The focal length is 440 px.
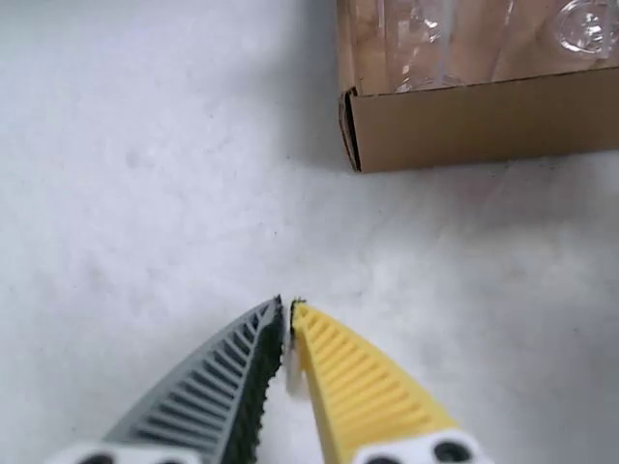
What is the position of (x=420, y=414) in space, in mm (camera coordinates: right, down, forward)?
(22, 36, 87)

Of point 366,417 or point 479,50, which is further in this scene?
point 479,50

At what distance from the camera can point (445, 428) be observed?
3.26 inches

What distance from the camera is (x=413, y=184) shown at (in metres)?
0.191

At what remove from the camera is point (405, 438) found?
0.081m

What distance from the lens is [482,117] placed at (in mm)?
156

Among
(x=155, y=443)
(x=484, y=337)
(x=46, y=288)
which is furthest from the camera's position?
(x=46, y=288)

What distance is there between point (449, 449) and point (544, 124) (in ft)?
0.425

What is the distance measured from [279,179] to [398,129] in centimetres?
6.6

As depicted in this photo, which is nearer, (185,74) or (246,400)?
(246,400)

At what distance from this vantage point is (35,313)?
0.199m

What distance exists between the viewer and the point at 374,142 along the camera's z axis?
170 mm

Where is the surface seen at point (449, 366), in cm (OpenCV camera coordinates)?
(4.9, 4.8, 15.6)

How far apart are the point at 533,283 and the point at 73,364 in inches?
7.37

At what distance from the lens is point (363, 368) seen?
102 mm

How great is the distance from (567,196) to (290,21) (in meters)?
0.175

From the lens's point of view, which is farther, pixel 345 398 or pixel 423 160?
pixel 423 160

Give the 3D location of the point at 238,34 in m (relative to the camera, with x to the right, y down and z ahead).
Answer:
(-0.042, -0.117, 0.256)

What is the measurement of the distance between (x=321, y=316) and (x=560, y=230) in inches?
4.20

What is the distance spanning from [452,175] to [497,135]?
27mm

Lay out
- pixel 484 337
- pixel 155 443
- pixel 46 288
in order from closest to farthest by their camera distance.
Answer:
pixel 155 443 < pixel 484 337 < pixel 46 288

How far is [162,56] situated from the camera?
26.0 cm

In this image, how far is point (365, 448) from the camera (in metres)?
0.077
